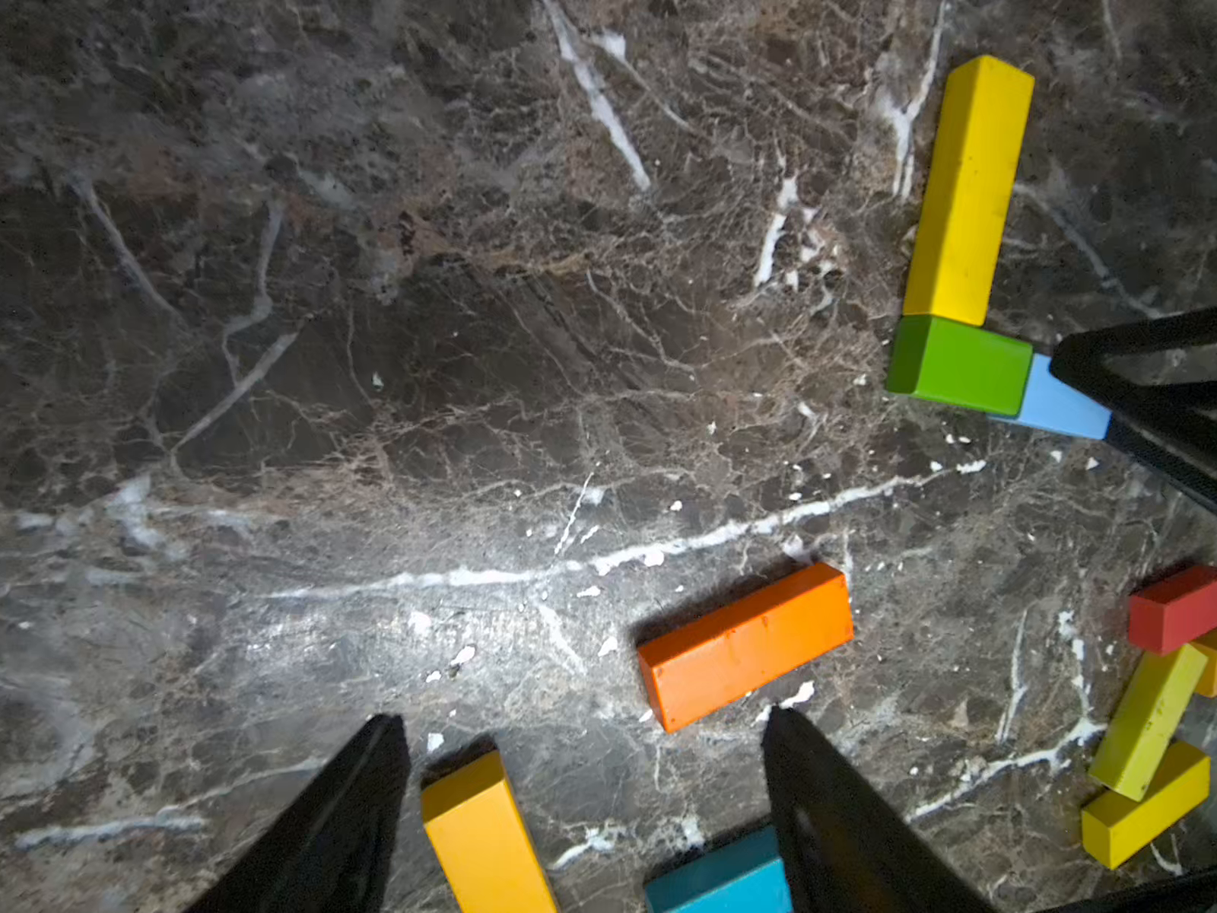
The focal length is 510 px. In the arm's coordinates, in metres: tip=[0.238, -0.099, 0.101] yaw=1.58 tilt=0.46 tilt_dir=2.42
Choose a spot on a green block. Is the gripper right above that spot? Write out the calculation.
Green block: at (963, 366)
Going straight down, the gripper lands at: (498, 565)
Offset right in the image ≈ 0.187 m
Offset up in the image ≈ 0.064 m
Image right, in the arm's axes = (cos(yaw), sin(yaw)) = (cos(1.58), sin(1.58)) = (-0.009, 1.000)
Image up, in the arm's axes = (-sin(yaw), cos(yaw)) = (-1.000, -0.009)
Move = offset right × image right + offset up × image up = 0.187 × (-0.009, 1.000) + 0.064 × (-1.000, -0.009) = (-0.066, 0.186) m
Goal = tip + move = (0.238, -0.099) + (-0.066, 0.186) = (0.172, 0.087) m
Length of the move = √((-0.066)² + 0.186²) = 0.197 m
Lined up (within 0.02 m)? 0.197 ≥ 0.02, so no
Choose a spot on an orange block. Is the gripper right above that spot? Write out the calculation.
Orange block: at (719, 657)
Going straight down, the gripper lands at: (498, 565)
Offset right in the image ≈ 0.081 m
Offset up in the image ≈ -0.039 m
Image right, in the arm's axes = (cos(yaw), sin(yaw)) = (cos(1.58), sin(1.58)) = (-0.009, 1.000)
Image up, in the arm's axes = (-sin(yaw), cos(yaw)) = (-1.000, -0.009)
Move = offset right × image right + offset up × image up = 0.081 × (-0.009, 1.000) + (-0.039) × (-1.000, -0.009) = (0.038, 0.081) m
Goal = tip + move = (0.238, -0.099) + (0.038, 0.081) = (0.276, -0.018) m
Length of the move = √(0.038² + 0.081²) = 0.089 m
Lined up (within 0.02 m)? 0.089 ≥ 0.02, so no
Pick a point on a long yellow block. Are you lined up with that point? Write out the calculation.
Long yellow block: at (471, 812)
Going straight down, the gripper lands at: (498, 565)
Offset right in the image ≈ -0.013 m
Offset up in the image ≈ -0.076 m
Image right, in the arm's axes = (cos(yaw), sin(yaw)) = (cos(1.58), sin(1.58)) = (-0.009, 1.000)
Image up, in the arm's axes = (-sin(yaw), cos(yaw)) = (-1.000, -0.009)
Move = offset right × image right + offset up × image up = -0.013 × (-0.009, 1.000) + (-0.076) × (-1.000, -0.009) = (0.076, -0.012) m
Goal = tip + move = (0.238, -0.099) + (0.076, -0.012) = (0.314, -0.111) m
Length of the move = √(0.076² + (-0.012)²) = 0.077 m
Lined up (within 0.02 m)? 0.077 ≥ 0.02, so no
